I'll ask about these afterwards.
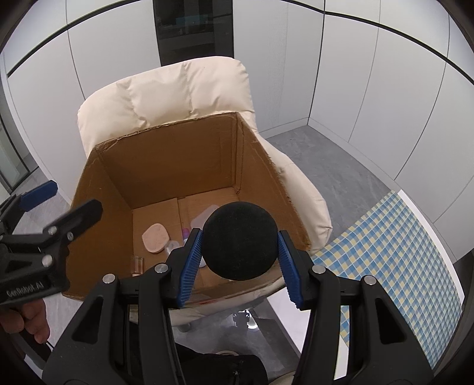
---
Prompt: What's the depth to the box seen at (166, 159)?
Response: ~35.4 cm

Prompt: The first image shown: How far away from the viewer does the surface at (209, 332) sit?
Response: ~56.0 cm

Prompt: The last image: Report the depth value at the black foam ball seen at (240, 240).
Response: ~11.1 cm

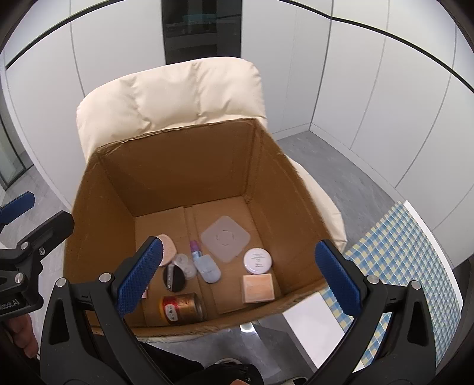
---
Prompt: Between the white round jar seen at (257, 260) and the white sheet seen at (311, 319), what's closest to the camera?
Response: the white sheet

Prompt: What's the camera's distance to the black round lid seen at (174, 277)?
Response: ~29.4 cm

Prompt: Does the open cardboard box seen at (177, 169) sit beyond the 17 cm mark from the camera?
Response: yes

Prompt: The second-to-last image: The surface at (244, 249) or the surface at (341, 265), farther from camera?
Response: the surface at (341, 265)

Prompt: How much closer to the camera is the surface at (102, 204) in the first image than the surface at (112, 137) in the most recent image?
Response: 7.6 cm

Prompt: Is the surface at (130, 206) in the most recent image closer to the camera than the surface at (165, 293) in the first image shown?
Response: no

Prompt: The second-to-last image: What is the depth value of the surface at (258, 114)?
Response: ~115.4 cm

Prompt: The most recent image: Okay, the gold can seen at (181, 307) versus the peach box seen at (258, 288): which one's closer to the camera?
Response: the gold can

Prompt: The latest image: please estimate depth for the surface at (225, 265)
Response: ~34.3 cm

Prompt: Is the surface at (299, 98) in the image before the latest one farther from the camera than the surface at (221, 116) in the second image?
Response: yes

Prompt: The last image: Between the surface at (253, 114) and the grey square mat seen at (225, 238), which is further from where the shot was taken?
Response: the surface at (253, 114)

